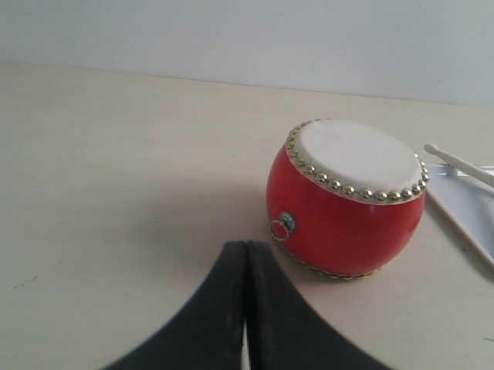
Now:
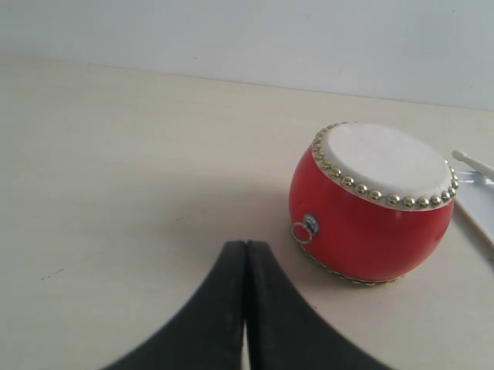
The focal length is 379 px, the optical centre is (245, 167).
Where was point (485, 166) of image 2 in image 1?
[455, 158]
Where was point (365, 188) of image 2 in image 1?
[338, 184]
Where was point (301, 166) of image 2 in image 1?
[276, 164]
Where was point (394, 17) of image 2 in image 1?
[365, 15]
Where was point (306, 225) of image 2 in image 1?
[283, 222]
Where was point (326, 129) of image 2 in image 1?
[299, 127]
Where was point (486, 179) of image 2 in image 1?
[458, 172]
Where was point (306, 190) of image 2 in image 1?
[281, 188]
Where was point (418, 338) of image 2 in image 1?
[395, 329]
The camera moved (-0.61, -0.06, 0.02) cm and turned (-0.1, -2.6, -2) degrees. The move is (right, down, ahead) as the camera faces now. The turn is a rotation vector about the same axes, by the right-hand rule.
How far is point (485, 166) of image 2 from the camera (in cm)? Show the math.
In image 1: (455, 158)
Lens distortion: small
Corrected for the turn = (455, 158) rotated by (0.1, 2.6, 2) degrees = (478, 165)
Disparity in x = 478 - 485 = -7 px, too small to triangulate
Depth ≈ 50.7 cm
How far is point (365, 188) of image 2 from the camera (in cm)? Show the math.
In image 1: (338, 184)
Lens distortion: small
Corrected for the turn = (338, 184) rotated by (0.1, 2.6, 2) degrees = (356, 187)
Disparity in x = 356 - 365 = -9 px, too small to triangulate
Depth ≈ 28.7 cm
